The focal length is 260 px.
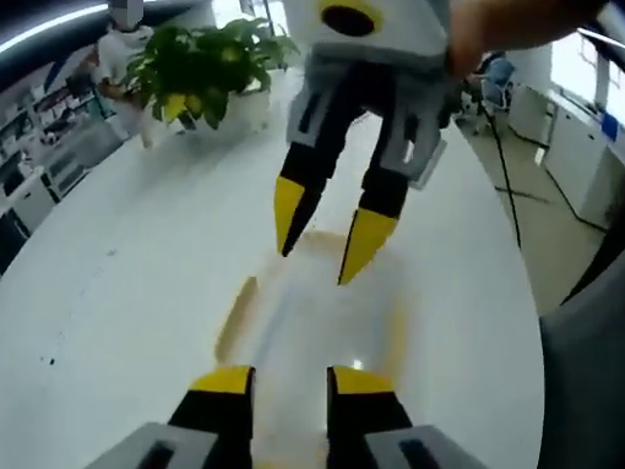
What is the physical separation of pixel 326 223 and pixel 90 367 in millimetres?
358

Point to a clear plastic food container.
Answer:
(315, 311)

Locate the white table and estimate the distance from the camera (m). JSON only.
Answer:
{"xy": [112, 299], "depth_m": 0.265}

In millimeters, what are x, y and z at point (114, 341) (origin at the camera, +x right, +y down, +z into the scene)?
(-232, 125, 221)

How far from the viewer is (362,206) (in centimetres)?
13.6

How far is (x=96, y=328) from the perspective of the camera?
23.2 cm

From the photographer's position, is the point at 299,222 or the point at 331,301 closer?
the point at 299,222

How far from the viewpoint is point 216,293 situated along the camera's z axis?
26.5 centimetres

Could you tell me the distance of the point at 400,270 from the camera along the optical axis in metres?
0.267

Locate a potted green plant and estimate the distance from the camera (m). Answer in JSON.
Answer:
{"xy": [204, 66], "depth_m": 0.395}

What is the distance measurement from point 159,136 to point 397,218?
2.601 ft

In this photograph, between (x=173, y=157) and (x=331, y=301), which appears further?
(x=173, y=157)

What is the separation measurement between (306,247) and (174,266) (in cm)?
17.3

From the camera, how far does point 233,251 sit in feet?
1.009

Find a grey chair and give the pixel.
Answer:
(607,372)

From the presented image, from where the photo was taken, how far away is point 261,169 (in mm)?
444

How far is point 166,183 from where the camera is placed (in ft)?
1.525

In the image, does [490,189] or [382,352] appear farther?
[490,189]

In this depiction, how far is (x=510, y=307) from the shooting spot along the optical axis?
214 mm

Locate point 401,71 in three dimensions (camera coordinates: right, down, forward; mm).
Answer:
(51, -91, 118)

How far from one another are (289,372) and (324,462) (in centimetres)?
8.6
